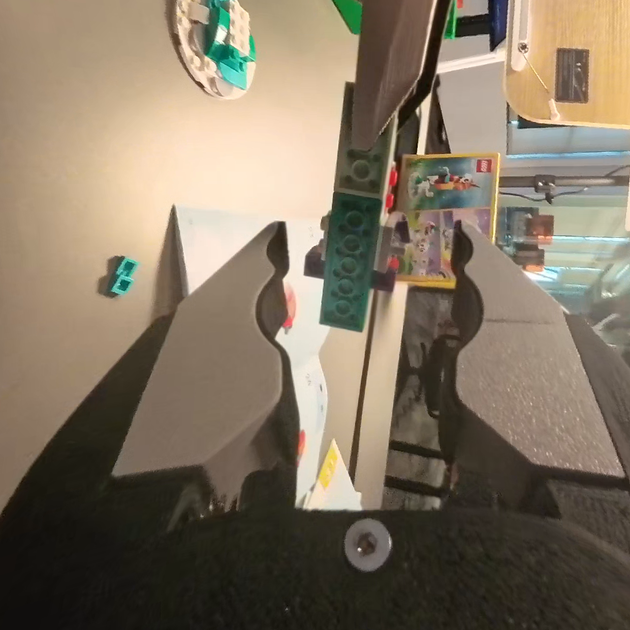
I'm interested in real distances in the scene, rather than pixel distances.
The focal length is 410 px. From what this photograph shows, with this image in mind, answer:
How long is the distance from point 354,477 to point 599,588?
0.508 metres

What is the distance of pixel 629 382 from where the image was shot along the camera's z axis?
0.071 metres

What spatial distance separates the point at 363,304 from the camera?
0.456 feet

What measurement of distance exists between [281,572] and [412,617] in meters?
0.016

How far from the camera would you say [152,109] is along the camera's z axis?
20.0 centimetres

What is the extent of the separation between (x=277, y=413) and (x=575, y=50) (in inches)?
23.04

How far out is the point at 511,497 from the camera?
6.7 cm

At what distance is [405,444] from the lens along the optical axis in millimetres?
2599

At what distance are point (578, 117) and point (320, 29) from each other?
332 millimetres

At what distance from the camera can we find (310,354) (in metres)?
0.376

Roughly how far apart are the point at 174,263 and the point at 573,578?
0.701 ft

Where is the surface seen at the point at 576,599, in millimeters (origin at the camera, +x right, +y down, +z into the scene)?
(30, 31, 46)

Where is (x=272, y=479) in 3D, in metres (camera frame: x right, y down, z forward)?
(-0.005, 0.024, 0.068)

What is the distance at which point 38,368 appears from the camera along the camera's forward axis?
0.177 meters

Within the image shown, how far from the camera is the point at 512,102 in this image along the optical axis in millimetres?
444

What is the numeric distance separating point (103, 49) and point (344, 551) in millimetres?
208

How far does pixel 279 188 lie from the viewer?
11.98 inches

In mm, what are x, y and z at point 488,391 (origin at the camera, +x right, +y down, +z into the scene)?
(32, 13, 73)
